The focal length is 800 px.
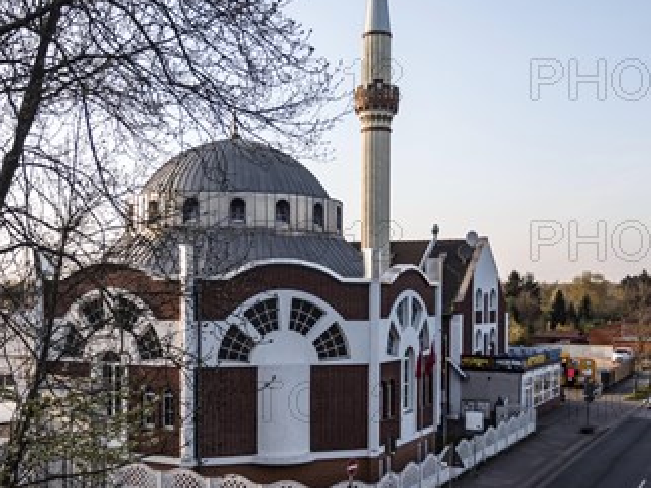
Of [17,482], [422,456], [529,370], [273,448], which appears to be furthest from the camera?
[529,370]

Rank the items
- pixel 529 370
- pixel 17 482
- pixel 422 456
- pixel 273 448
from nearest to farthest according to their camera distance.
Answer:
pixel 17 482 < pixel 273 448 < pixel 422 456 < pixel 529 370

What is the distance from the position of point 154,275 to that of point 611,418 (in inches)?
1435

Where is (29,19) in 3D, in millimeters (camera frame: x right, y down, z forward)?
(-2312, -1746, 6368)

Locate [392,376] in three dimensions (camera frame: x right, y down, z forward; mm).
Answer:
(2075, 4128, 24753)

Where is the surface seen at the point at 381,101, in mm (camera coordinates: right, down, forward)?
(2057, -5154, 29595)

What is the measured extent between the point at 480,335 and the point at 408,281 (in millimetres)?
17639

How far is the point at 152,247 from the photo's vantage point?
734cm

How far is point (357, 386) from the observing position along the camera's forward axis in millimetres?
23353

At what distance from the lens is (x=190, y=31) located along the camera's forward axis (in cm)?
731

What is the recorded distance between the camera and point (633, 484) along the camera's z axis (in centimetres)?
2465

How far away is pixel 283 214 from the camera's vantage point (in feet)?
93.0

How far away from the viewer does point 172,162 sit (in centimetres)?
915

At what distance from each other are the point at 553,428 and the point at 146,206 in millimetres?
32128

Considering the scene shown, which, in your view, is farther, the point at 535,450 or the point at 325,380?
the point at 535,450

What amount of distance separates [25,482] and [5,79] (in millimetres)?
3755

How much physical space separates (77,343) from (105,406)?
189 cm

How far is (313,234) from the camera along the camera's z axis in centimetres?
2860

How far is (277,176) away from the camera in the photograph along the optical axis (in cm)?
2837

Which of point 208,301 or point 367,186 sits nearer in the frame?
point 208,301

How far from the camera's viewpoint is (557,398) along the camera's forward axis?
43427mm

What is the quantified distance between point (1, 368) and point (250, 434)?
15.2 meters

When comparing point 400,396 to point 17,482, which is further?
point 400,396
